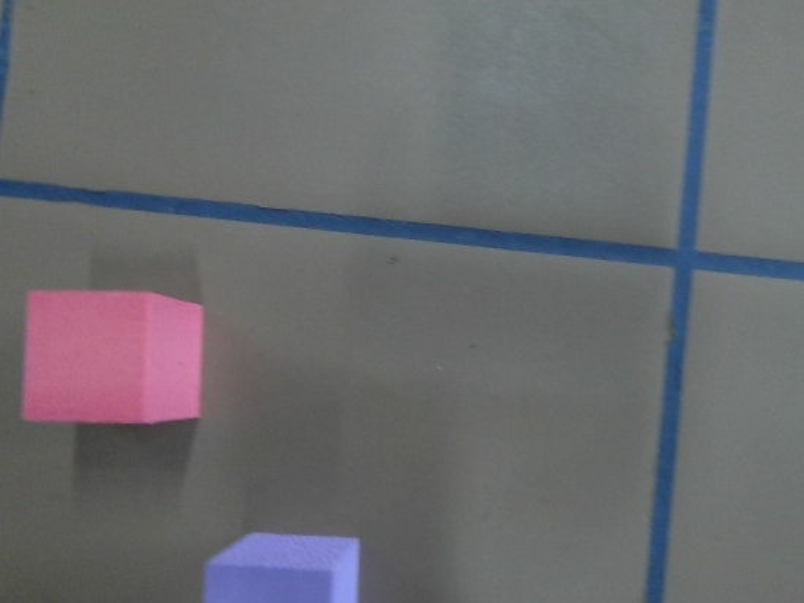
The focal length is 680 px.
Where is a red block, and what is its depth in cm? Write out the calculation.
Pixel: (110, 355)
Edge pixels: (111, 423), (114, 291)
Apparent span = √((114 − 111)² + (423 − 291)²) = 132 px
Physical span ≈ 6.2 cm
Depth = focal length × physical span / apparent span = 680 × 6.2 / 132 = 31.9 cm
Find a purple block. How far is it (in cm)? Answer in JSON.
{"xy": [282, 592], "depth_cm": 30.7}
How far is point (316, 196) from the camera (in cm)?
37.9
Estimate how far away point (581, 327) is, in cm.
36.9
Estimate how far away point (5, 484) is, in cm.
37.8
